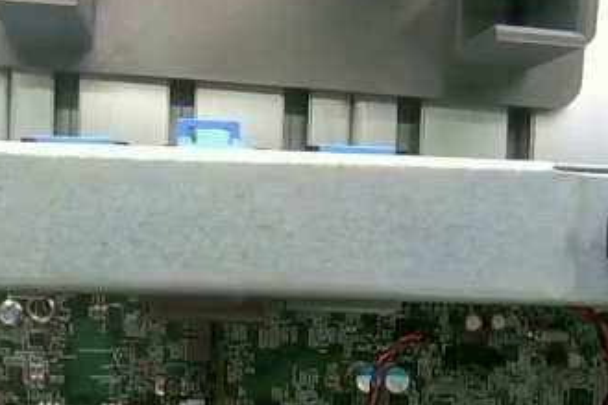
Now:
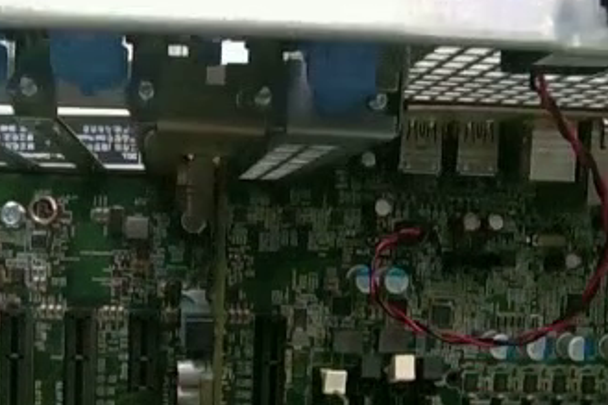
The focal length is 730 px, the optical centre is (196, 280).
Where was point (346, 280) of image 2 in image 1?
[347, 376]
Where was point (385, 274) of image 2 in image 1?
[386, 374]
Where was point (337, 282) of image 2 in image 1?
[337, 378]
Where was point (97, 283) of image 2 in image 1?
[95, 381]
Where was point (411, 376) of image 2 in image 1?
out of view
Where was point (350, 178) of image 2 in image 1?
hidden
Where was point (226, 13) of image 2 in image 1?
[222, 276]
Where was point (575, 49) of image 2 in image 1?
[581, 300]
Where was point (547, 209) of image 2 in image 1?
hidden
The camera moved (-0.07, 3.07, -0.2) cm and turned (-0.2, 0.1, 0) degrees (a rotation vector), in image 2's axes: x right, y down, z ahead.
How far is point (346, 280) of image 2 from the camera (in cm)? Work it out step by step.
Same point in image 1: (347, 376)
Lens distortion: small
Corrected for the turn = (347, 376) rotated by (0.2, -0.1, 0) degrees = (346, 373)
Shift in y = 373 - 280 = 93 px
Pixels from centre = 373 - 280 = 93 px
Depth = (focal length * move down - pixels from centre * move ahead) / shift = (730 * 3.07 - 93 * (-0.2)) / 93 = (2241.1 - (-18.6)) / 93 = 2259.7 / 93 = 24.3 cm
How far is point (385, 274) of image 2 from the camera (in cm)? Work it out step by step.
Same point in image 1: (386, 374)
Lens distortion: small
Corrected for the turn = (386, 374) rotated by (0.2, -0.1, 0) degrees = (385, 371)
Shift in y = 371 - 274 = 97 px
Pixels from centre = 371 - 280 = 91 px
Depth = (focal length * move down - pixels from centre * move ahead) / shift = (730 * 3.07 - 91 * (-0.2)) / 97 = (2241.1 - (-18.2)) / 97 = 2259.3 / 97 = 23.3 cm
